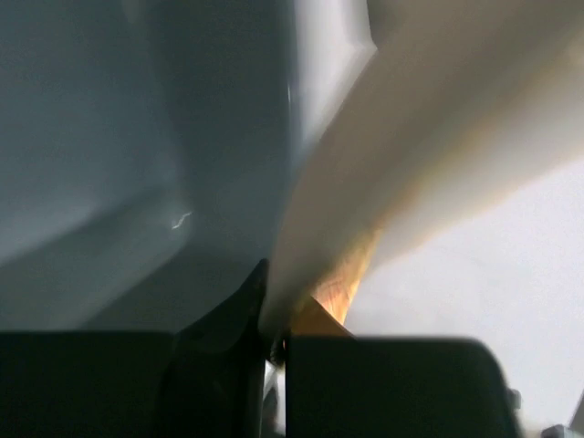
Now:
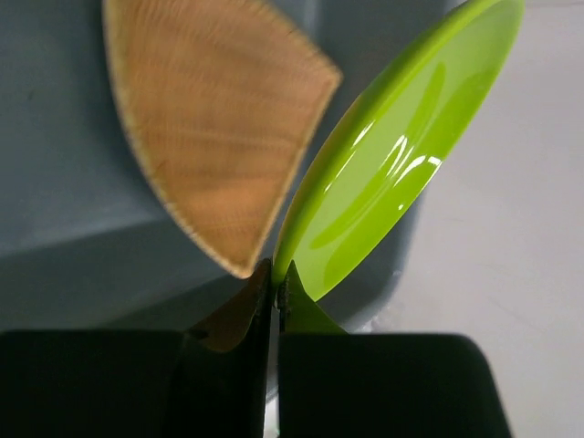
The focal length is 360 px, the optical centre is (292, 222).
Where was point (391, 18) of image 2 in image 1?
out of view
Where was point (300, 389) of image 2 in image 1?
on the gripper
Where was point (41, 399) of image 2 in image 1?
on the gripper
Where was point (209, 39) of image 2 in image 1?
out of view
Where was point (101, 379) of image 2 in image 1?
on the gripper
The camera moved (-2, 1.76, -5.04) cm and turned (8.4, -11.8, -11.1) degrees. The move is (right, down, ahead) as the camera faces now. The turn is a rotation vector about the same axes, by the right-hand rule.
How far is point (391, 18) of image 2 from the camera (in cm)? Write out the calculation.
Match in image 1: out of view, so can't triangulate
Depth ≈ 32.0 cm
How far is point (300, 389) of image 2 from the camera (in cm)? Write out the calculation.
Match in image 1: it moves with the camera, so can't triangulate
Depth ≈ 3.1 cm
